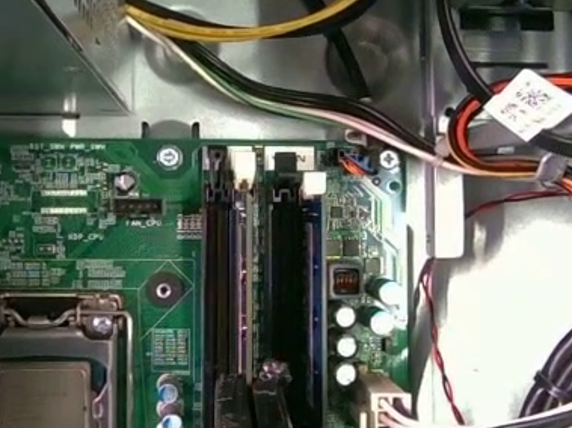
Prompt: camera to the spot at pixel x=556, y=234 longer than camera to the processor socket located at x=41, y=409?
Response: Yes

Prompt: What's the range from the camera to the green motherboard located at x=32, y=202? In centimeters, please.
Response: Looks like 18.7cm.

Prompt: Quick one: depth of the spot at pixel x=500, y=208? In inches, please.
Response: I'd say 8.9in.

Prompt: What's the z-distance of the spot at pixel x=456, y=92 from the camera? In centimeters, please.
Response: Its depth is about 21.3cm.

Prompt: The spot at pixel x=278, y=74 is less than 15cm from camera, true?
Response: No

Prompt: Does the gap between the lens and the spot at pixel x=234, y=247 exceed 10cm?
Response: Yes

